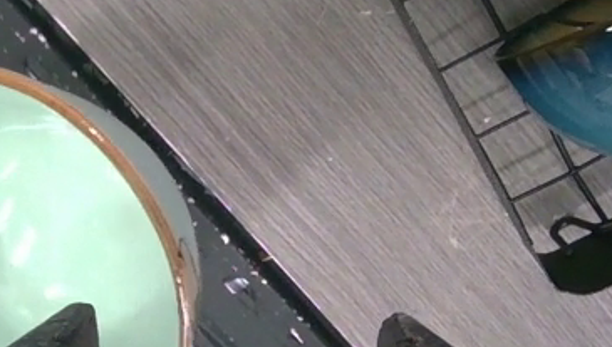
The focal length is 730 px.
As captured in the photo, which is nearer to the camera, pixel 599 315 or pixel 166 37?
pixel 166 37

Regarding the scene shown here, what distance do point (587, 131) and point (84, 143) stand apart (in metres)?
0.17

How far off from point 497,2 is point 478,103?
4.6cm

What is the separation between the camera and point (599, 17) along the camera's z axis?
237 millimetres

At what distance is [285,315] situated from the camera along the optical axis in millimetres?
390

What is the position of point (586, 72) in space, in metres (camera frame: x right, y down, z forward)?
(0.089, -0.032, 0.243)

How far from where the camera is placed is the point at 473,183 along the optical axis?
1.211 ft

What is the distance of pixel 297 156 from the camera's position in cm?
37.0

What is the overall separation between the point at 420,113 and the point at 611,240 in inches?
4.13

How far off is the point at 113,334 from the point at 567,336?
0.26m

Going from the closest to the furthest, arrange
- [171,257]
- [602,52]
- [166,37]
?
1. [171,257]
2. [602,52]
3. [166,37]

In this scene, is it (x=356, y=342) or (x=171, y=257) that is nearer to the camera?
(x=171, y=257)

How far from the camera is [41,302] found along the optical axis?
236 millimetres

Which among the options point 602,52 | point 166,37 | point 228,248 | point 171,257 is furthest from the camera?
point 228,248

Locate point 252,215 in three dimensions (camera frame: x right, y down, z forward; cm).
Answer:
(-2.9, 2.2, 37.8)

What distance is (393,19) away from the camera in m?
0.35

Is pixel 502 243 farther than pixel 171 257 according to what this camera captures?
Yes

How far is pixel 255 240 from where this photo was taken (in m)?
0.38

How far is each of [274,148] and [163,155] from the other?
0.06 metres

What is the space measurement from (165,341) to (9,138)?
0.254 feet

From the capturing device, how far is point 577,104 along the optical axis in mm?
254

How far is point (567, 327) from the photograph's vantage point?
1.263ft

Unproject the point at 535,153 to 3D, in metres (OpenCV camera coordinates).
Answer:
(0.111, -0.009, 0.364)
